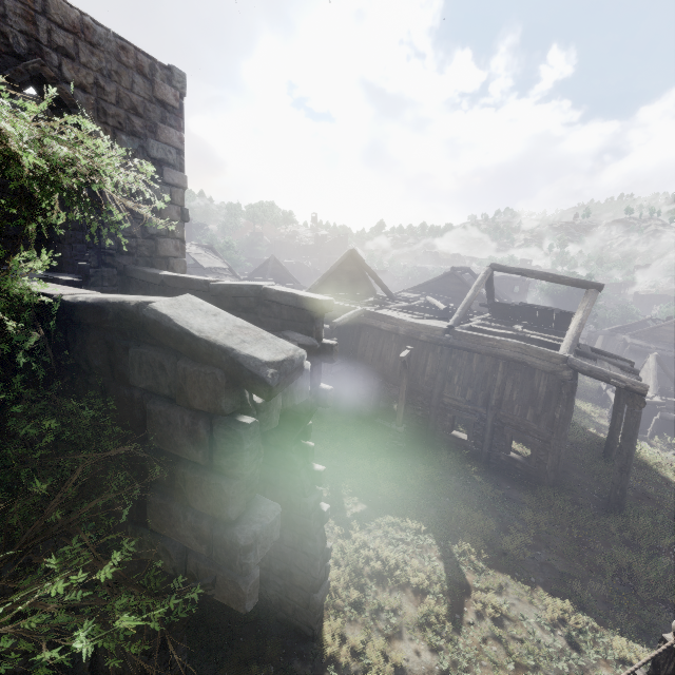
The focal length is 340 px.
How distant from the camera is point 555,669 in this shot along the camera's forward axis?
717 cm

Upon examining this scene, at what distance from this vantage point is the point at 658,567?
9.47 m

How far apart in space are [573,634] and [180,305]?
11099 mm

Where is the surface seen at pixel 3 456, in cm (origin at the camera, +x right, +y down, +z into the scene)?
(-218, 77, 220)

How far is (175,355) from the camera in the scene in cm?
262

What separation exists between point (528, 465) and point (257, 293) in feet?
43.7

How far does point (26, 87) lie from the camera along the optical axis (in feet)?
18.4

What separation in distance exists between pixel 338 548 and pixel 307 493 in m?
4.58

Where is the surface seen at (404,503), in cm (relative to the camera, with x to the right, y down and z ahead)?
(233, 579, 1177)

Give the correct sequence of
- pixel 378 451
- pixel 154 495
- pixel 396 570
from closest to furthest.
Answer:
pixel 154 495, pixel 396 570, pixel 378 451

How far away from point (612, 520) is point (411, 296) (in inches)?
885

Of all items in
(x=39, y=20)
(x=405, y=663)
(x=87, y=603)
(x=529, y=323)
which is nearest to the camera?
(x=87, y=603)

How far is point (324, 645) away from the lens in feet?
22.7

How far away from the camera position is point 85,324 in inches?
117

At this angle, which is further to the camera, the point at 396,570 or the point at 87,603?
the point at 396,570

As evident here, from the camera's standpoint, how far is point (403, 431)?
1476cm

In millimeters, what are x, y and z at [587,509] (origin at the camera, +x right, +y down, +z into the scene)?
(8605, 5924, 11594)

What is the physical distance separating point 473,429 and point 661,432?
23862mm

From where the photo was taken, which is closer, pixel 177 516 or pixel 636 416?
pixel 177 516

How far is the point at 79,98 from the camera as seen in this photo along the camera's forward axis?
617 centimetres

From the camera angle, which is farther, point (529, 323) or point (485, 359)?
point (529, 323)

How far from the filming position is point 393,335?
1684cm

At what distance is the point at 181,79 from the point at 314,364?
297 inches
